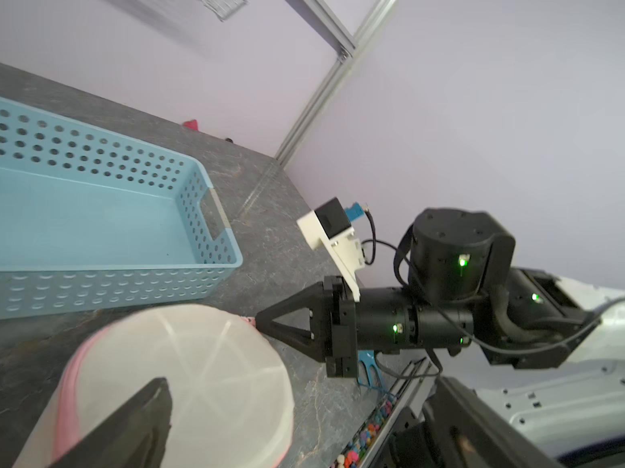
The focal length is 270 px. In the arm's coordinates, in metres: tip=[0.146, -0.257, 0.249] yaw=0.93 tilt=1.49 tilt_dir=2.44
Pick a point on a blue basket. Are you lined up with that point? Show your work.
Blue basket: at (46, 200)
Going straight down, the gripper lands: below the image
Offset right in the image ≈ -0.212 m
Offset up in the image ≈ 0.249 m
Image right, in the arm's axes = (cos(yaw), sin(yaw)) = (cos(0.93), sin(0.93)) = (0.598, 0.802)
Image up, in the arm's axes = (-sin(yaw), cos(yaw)) = (-0.802, 0.598)
Move = offset right * image right + offset up * image up = -0.212 * (0.598, 0.802) + 0.249 * (-0.802, 0.598) = (-0.326, -0.021) m
Goal = tip + move = (0.146, -0.257) + (-0.326, -0.021) = (-0.180, -0.278) m
Length of the move = sqrt((-0.326)^2 + (-0.021)^2) = 0.327 m
Lined up (within 0.02 m)? 0.327 >= 0.02, so no
